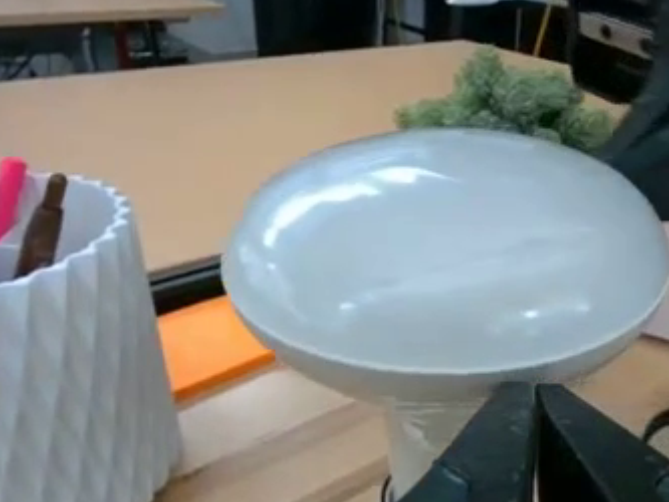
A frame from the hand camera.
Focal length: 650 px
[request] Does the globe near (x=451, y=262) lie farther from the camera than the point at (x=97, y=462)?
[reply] no
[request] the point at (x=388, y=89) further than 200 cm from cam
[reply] no
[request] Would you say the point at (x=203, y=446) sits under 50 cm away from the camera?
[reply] yes
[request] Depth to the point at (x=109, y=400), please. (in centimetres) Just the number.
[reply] 25.2
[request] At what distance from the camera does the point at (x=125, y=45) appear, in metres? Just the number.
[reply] 2.426
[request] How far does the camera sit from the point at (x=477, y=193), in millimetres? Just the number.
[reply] 147
